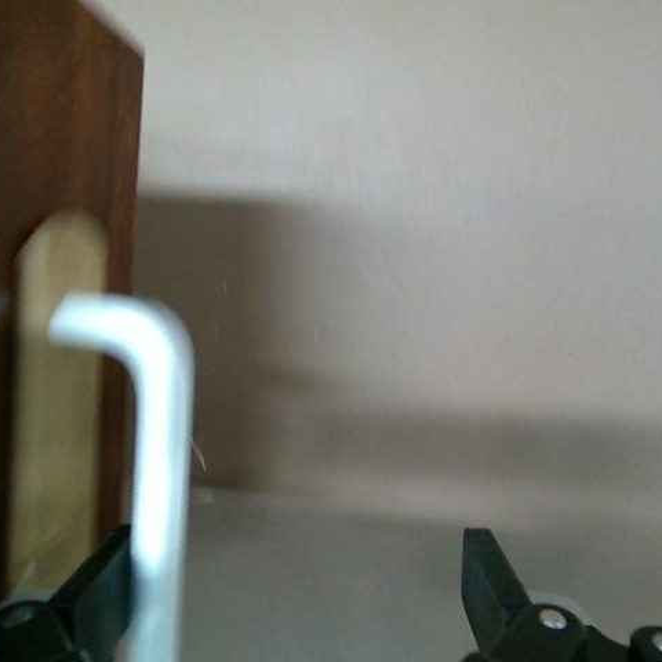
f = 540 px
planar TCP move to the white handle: 1.5 inches to the left; 2.6 inches up.
